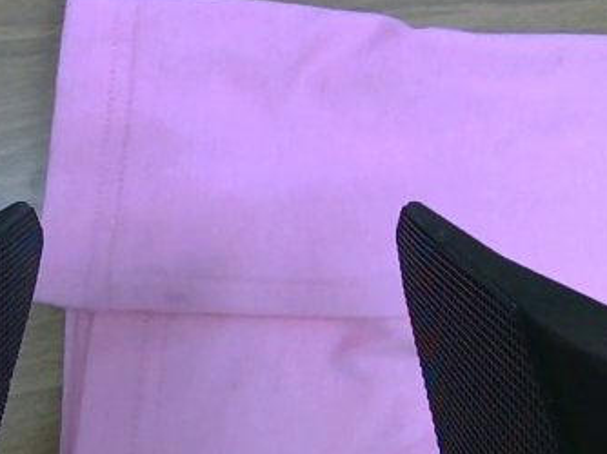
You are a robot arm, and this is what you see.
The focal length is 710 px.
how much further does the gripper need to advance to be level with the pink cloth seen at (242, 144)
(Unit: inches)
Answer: 2.7 inches
